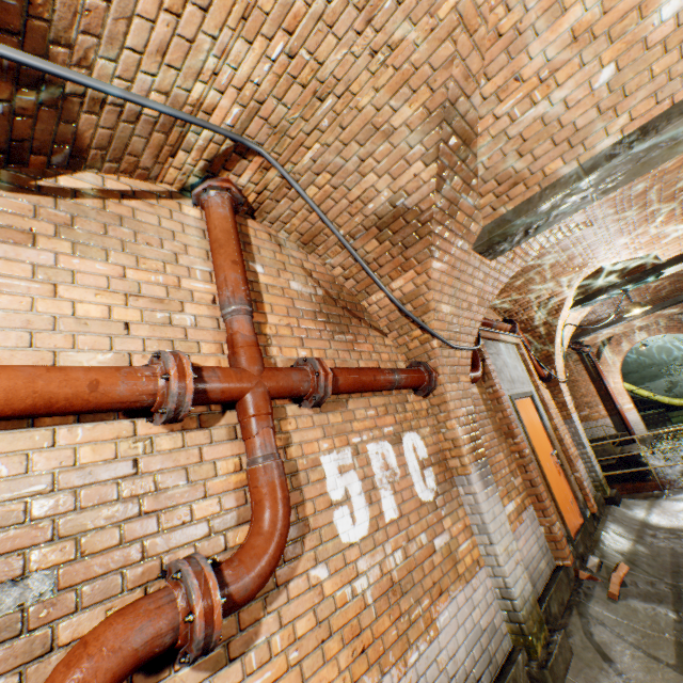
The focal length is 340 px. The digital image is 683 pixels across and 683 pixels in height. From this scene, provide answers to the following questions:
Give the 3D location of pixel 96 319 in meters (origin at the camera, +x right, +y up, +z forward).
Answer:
(-1.28, 0.11, 1.79)

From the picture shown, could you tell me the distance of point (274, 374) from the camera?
7.26 ft

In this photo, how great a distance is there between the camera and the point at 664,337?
19.0 m

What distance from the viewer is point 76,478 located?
1479mm

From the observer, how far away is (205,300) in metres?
2.30

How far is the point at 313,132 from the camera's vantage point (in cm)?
237

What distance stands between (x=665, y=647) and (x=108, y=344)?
5508mm

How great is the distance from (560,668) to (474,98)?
4.67 meters

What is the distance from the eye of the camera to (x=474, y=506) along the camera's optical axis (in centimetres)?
340

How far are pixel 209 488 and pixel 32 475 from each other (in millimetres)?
751

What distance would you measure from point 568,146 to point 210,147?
276 centimetres

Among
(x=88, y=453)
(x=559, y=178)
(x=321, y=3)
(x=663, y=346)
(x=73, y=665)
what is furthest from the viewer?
(x=663, y=346)

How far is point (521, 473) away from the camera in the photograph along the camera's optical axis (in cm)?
473

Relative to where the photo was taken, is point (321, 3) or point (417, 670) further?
point (417, 670)

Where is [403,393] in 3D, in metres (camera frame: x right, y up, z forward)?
(0.65, -0.54, 3.54)

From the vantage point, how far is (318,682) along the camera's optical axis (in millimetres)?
1831

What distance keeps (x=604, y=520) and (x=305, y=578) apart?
657 centimetres

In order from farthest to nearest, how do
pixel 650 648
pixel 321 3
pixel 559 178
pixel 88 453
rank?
1. pixel 650 648
2. pixel 559 178
3. pixel 321 3
4. pixel 88 453

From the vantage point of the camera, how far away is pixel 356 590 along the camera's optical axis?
7.28ft

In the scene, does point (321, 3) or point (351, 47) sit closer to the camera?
point (321, 3)

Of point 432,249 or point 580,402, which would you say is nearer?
point 432,249

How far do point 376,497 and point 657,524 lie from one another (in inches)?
258

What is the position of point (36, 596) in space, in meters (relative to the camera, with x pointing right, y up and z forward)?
(-1.13, -0.95, 1.27)
